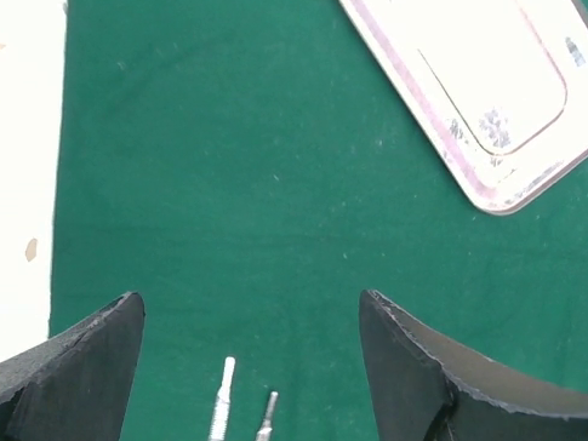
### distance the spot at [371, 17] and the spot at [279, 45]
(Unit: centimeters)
The spot at [371, 17] and the spot at [279, 45] are 7.6 centimeters apart.

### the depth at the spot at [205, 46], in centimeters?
The depth of the spot at [205, 46] is 34.7 centimeters.

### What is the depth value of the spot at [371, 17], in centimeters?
The depth of the spot at [371, 17] is 36.5 centimeters.

